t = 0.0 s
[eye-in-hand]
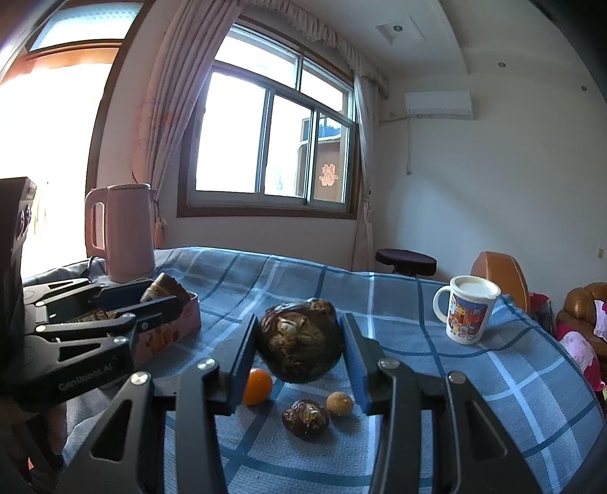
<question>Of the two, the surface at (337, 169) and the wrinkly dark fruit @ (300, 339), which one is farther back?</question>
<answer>It's the surface at (337, 169).</answer>
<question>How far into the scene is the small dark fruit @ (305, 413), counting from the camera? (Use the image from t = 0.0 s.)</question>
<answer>It's roughly 165 mm from the lens.</answer>
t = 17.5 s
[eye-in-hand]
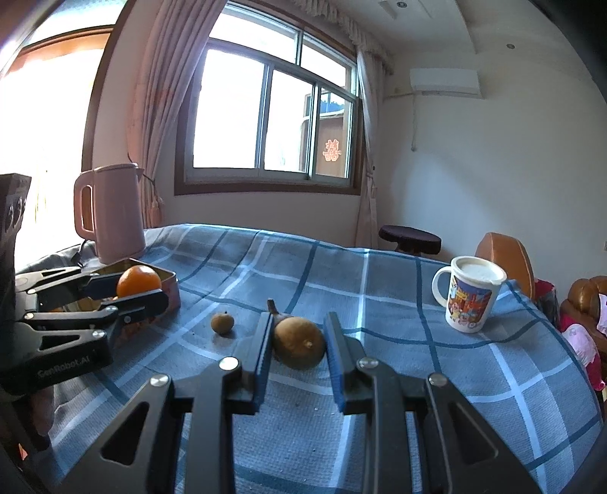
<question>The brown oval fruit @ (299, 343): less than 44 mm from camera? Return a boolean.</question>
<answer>false</answer>
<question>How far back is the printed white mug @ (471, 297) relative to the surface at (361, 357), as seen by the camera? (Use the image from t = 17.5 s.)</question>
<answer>Approximately 171 mm.</answer>
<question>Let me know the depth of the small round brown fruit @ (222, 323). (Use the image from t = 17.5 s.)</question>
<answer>Roughly 256 mm.</answer>
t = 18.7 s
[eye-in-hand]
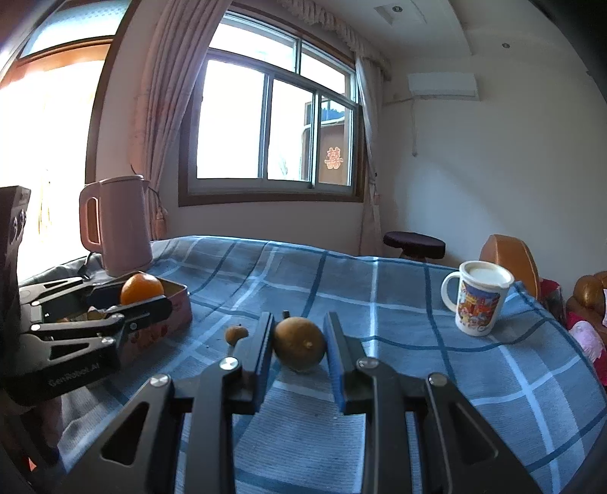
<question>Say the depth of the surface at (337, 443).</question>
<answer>The depth is 138 mm.</answer>
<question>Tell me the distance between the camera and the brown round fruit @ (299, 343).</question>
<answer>That's 99 mm.</answer>
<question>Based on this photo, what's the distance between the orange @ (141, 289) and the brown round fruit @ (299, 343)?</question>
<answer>It comes to 123 mm.</answer>
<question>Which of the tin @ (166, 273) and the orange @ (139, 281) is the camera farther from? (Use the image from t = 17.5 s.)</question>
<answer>The tin is the farther one.</answer>
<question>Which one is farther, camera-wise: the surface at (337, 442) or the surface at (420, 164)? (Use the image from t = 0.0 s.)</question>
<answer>The surface at (420, 164) is deeper.</answer>
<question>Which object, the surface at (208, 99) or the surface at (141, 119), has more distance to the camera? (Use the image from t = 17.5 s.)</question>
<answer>The surface at (208, 99) is further.</answer>
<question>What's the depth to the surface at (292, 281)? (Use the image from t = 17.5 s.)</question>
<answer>394 mm or so.</answer>
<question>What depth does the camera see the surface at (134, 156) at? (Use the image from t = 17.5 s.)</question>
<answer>The camera is 850 mm from the surface at (134, 156).</answer>
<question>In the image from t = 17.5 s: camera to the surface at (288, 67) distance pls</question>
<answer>Close to 1338 mm.</answer>
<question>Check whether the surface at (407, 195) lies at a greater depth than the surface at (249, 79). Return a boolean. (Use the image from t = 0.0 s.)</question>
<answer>true</answer>
